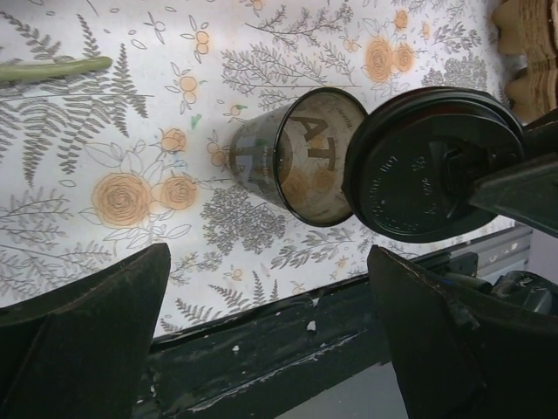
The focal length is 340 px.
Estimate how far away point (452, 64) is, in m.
0.428
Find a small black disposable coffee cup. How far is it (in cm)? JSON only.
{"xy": [288, 153], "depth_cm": 31.3}
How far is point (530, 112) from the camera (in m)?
0.485
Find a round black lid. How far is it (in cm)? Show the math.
Pixel: (419, 153)
Endpoints: (345, 164), (511, 164)
Apparent size = 511 - 345 = 166 px
True size: about 7.7 cm
Distance from the camera = focal length * true size / apparent size = 340 * 7.7 / 166 = 15.8 cm
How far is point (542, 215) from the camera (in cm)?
16.3
